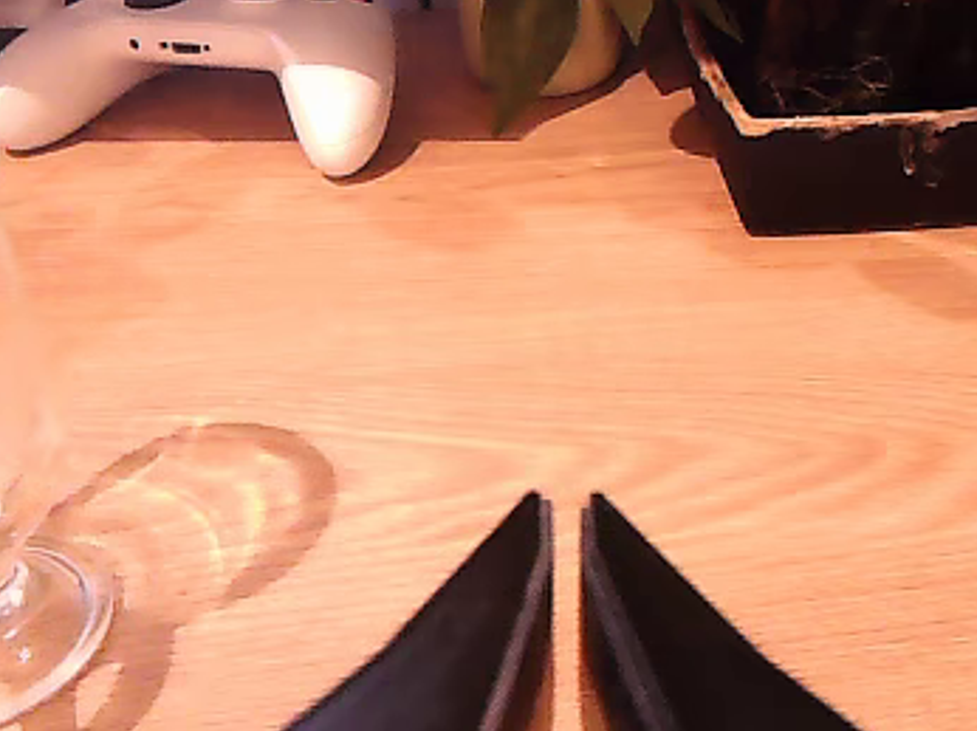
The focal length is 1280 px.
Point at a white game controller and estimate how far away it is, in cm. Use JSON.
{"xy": [320, 32], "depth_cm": 46.7}
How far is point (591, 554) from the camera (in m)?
0.114
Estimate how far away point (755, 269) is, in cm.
40.2
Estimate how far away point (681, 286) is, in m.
0.395
